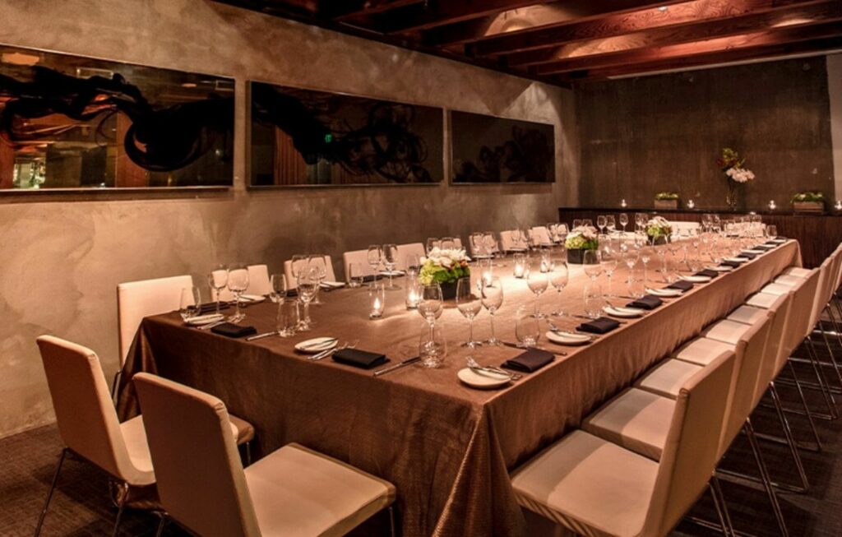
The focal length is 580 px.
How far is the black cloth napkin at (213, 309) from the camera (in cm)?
285.9
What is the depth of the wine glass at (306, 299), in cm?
260.4
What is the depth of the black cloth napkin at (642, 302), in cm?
264.3
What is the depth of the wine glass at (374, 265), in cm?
352.1
